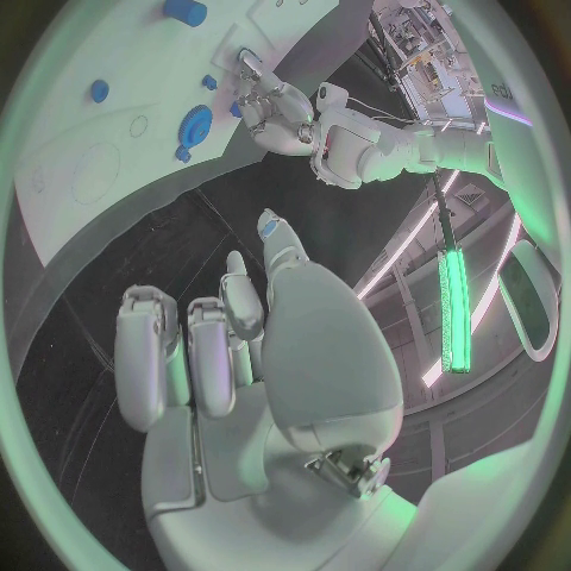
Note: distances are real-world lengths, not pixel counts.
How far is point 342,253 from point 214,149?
1141 millimetres

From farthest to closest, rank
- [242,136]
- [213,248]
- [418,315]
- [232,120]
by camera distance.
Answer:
1. [418,315]
2. [213,248]
3. [242,136]
4. [232,120]

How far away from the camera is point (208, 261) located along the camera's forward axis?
0.779 meters

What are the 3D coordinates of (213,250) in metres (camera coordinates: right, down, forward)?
(-0.351, -0.147, 0.797)

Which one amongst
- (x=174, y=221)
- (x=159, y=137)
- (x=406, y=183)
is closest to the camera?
(x=159, y=137)

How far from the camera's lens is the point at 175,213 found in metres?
0.626

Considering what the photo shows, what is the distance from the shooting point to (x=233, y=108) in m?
0.223

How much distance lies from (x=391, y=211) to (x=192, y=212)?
146.9 centimetres

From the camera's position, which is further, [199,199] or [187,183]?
[199,199]

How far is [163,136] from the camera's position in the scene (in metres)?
0.146

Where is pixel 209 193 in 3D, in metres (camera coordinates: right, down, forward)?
(-0.368, -0.387, 0.744)

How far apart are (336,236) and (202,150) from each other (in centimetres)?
108.5

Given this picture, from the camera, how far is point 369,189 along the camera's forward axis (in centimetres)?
104.0

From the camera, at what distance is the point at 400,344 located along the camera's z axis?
230.3cm

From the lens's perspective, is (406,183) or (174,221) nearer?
(174,221)

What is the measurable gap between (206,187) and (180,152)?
2.056 ft

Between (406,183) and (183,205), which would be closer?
(183,205)

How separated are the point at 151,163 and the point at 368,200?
1.320 metres

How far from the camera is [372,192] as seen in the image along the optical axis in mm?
1048

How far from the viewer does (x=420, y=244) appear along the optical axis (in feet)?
8.394

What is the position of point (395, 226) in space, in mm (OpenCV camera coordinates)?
(1014, -412, 1159)

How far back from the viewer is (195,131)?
177 mm

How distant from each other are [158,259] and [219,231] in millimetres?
339
